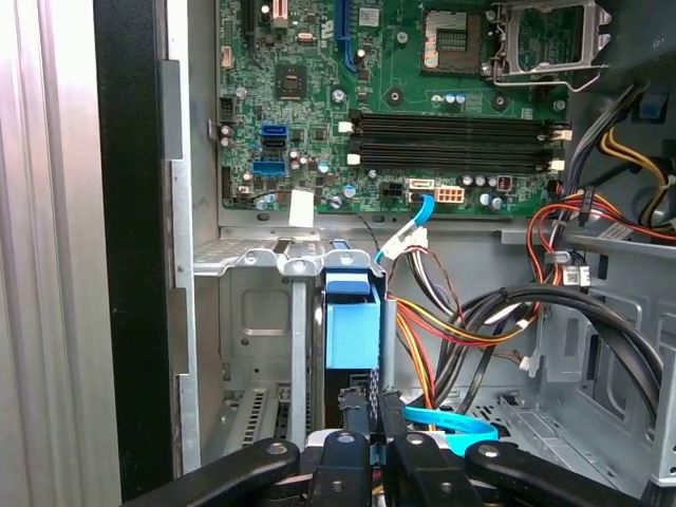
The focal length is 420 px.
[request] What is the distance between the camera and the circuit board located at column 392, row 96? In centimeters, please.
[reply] I'd say 29.1 cm.
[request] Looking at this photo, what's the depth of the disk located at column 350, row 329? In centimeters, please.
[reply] The depth is 16.7 cm.
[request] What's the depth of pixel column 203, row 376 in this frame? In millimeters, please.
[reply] Approximately 255 mm.
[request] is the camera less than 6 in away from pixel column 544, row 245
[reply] nope
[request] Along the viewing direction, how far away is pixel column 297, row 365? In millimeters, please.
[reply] Roughly 170 mm from the viewpoint.
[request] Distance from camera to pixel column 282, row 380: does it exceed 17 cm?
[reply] yep
